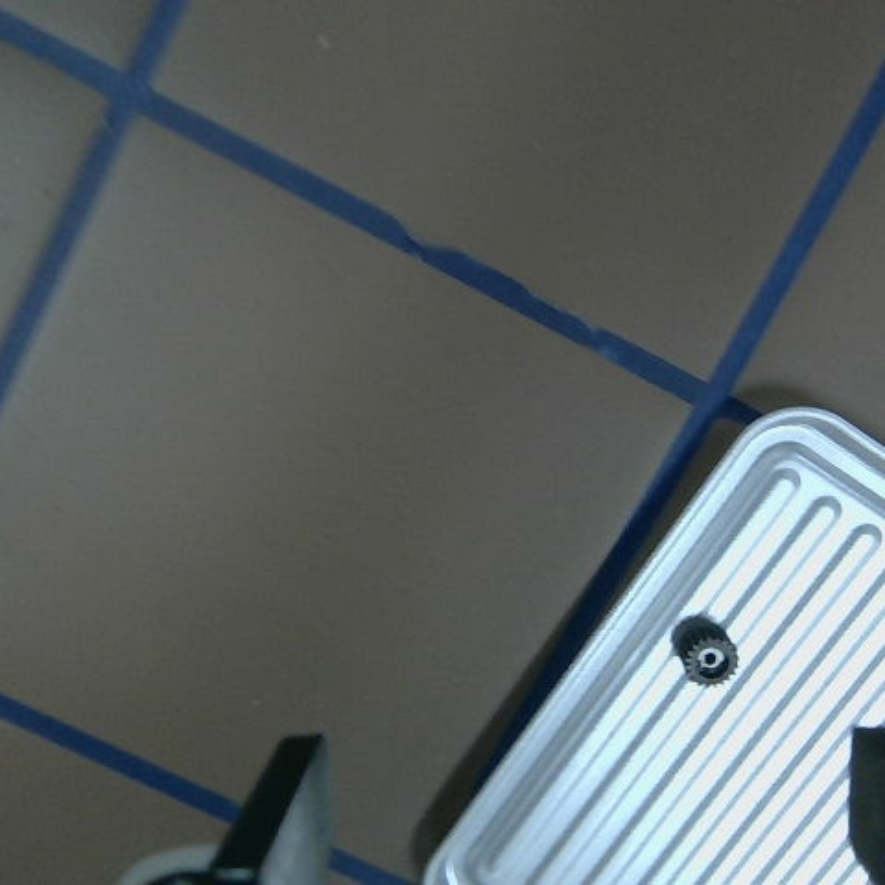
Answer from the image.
### How far should the jaws open to grab the dark toothed bearing gear seen at (707,653)? Use a full sentence.
A grasp on the dark toothed bearing gear seen at (707,653) requires a jaw opening of about 0.8 inches.

